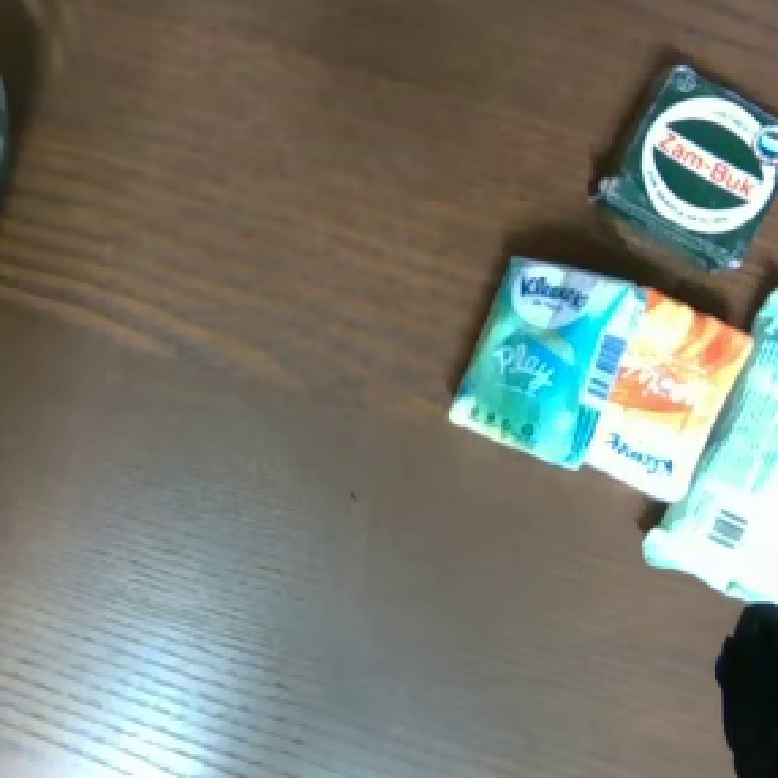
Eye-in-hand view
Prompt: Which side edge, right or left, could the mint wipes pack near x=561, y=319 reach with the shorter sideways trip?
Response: right

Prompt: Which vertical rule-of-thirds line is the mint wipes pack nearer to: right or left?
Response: right

